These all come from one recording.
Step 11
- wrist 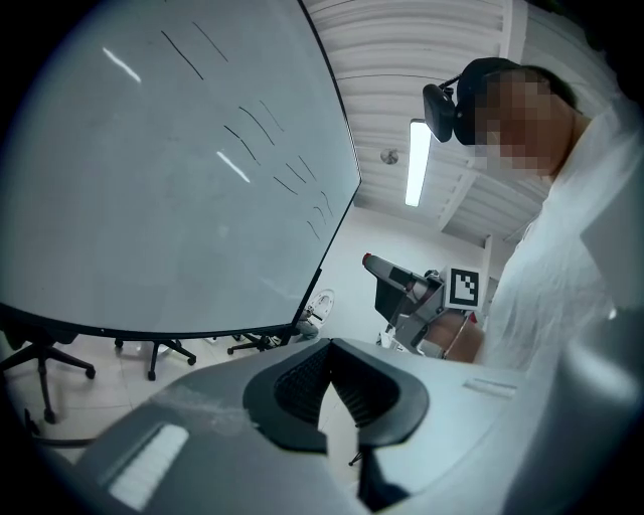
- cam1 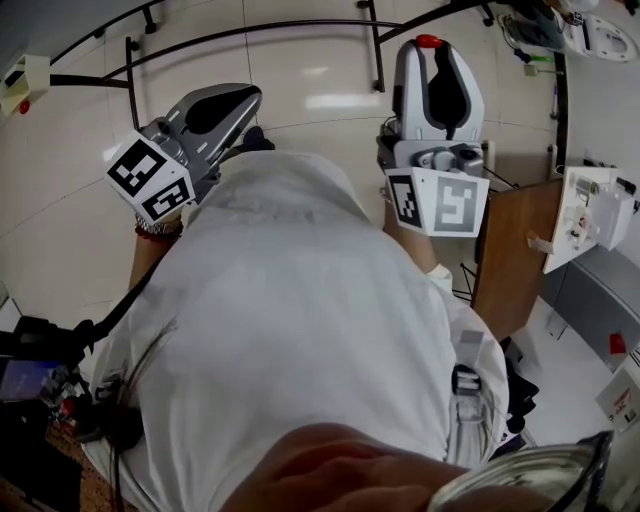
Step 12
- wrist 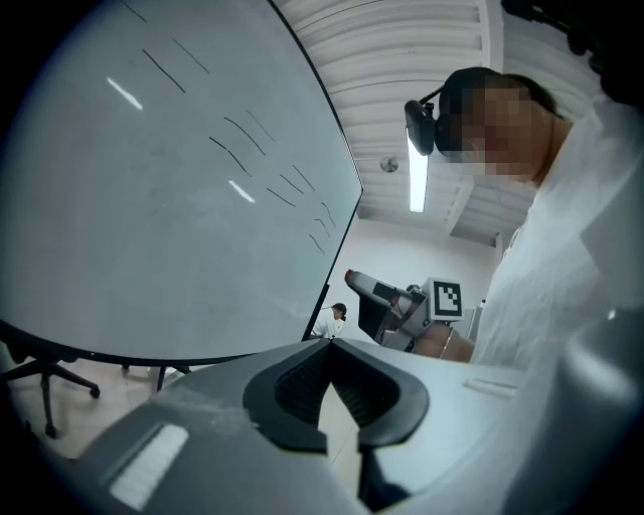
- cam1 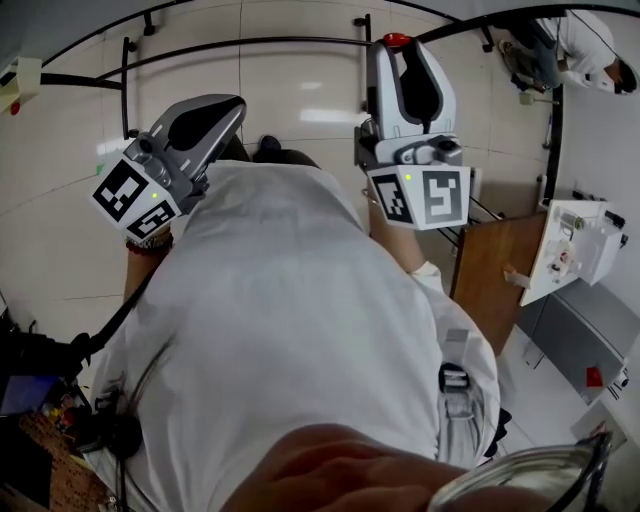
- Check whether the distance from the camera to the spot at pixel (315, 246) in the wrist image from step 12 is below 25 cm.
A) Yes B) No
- B
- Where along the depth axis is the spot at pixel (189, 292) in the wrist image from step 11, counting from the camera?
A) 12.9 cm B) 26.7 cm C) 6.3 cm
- B
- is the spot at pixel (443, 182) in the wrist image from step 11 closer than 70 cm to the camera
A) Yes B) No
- B
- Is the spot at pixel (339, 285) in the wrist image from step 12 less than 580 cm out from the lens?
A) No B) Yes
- B
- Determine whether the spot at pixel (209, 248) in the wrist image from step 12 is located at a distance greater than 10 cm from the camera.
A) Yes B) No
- A
